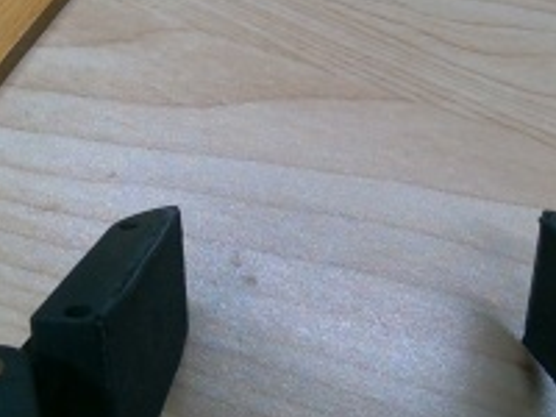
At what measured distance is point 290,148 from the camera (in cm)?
12.9

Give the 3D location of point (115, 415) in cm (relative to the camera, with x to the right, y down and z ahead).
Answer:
(-1.8, 2.3, 6.8)

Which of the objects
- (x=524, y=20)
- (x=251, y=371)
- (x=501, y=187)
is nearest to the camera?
(x=251, y=371)

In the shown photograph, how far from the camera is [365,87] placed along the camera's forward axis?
13.9 centimetres

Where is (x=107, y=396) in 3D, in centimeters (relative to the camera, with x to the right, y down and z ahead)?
(-1.9, 2.1, 6.7)

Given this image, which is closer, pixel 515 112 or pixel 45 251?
pixel 45 251

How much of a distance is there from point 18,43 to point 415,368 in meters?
0.110

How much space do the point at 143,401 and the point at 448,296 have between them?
0.203ft

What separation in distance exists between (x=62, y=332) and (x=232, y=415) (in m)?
0.044

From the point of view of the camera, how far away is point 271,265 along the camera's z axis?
115 millimetres

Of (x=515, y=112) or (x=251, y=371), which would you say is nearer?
(x=251, y=371)

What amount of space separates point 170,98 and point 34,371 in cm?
8.1

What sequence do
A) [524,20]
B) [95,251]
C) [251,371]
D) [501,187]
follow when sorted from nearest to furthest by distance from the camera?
[95,251] < [251,371] < [501,187] < [524,20]

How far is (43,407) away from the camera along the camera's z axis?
0.068 m

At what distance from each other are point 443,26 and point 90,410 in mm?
123

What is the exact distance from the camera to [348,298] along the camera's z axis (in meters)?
0.112

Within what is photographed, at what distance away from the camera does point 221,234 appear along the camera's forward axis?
0.387 feet

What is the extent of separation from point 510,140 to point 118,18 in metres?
0.096

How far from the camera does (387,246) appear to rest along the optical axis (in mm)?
117

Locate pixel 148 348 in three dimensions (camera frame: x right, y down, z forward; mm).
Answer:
(-17, 18, 78)

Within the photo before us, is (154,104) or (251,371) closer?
(251,371)

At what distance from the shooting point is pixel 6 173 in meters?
0.124

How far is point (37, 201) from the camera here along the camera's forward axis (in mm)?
121
